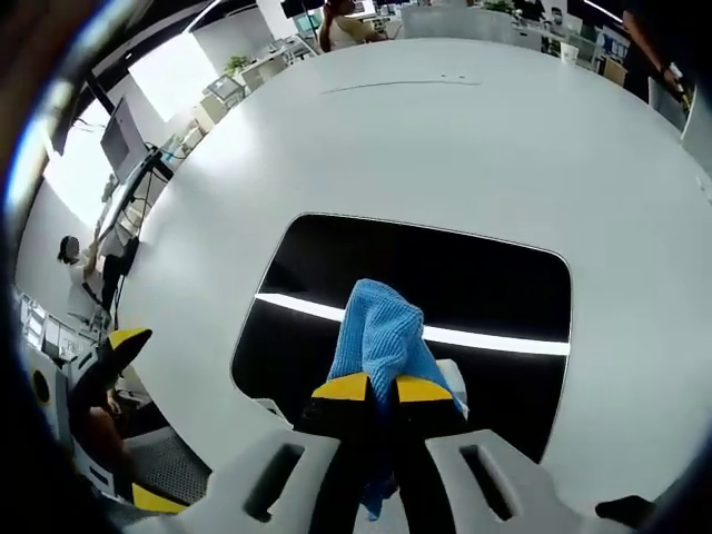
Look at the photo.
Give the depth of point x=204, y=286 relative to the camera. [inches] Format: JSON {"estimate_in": 8.3}
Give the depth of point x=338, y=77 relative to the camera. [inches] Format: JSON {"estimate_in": 16.3}
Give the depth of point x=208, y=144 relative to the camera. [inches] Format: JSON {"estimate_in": 18.0}
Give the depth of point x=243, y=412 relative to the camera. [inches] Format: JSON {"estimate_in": 5.6}
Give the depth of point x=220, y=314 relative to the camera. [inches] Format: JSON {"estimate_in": 7.4}
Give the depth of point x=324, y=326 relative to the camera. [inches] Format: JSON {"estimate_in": 6.1}
